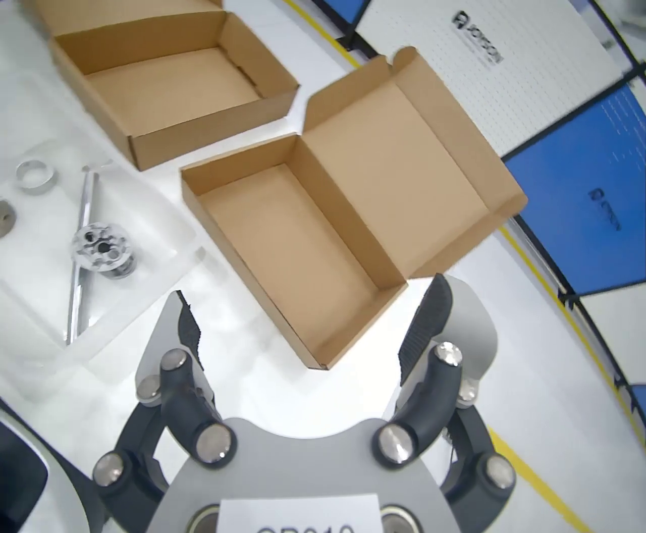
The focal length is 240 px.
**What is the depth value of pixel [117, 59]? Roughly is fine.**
0.36 meters

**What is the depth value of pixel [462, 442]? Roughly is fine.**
0.07 meters

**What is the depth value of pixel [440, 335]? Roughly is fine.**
0.08 meters

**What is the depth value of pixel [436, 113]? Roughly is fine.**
0.40 meters

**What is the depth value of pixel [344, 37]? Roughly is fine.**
1.33 meters

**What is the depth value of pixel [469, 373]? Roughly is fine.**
0.08 meters

